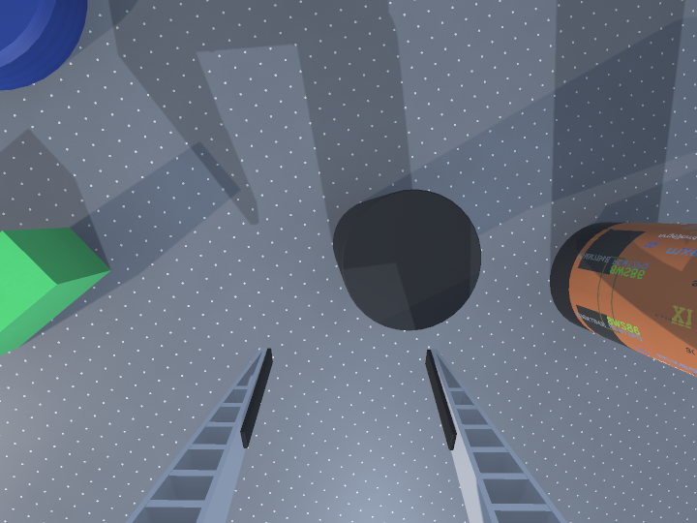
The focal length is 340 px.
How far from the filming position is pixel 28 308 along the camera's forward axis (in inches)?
5.33

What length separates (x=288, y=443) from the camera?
0.191 meters

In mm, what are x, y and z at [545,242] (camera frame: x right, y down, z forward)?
(109, -10, 187)

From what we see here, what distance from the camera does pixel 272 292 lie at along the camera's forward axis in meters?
0.178

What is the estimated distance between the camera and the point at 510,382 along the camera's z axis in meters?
0.197

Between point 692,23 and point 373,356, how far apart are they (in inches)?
9.60

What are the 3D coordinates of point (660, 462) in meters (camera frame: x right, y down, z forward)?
(0.197, 0.127, 0.213)

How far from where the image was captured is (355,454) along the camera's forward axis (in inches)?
7.68

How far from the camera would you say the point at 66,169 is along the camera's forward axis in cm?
16.2

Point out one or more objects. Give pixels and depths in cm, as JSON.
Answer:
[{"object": "cylinder", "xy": [408, 258], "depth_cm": 10.7}, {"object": "block", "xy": [41, 279], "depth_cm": 13.4}]

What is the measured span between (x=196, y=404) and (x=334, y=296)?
95mm

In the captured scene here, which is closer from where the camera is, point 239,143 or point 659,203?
point 239,143

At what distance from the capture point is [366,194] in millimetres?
176

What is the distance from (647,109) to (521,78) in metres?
0.073

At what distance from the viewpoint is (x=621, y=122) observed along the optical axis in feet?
0.596

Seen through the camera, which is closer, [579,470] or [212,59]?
[212,59]

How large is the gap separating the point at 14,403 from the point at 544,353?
11.33 inches
